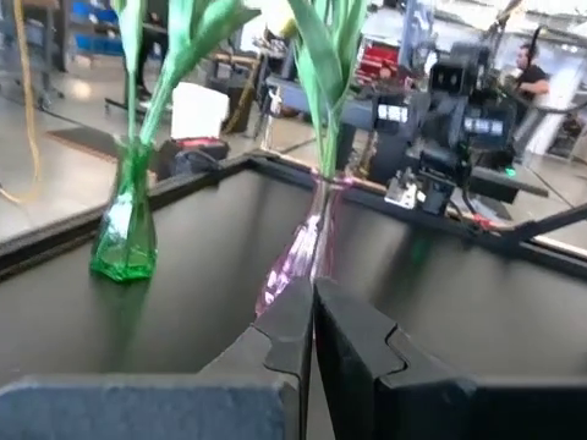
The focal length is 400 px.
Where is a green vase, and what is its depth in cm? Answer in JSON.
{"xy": [125, 242], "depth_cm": 36.7}
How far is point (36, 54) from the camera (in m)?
4.02
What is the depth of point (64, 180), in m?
2.54
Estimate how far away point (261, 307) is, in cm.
34.9
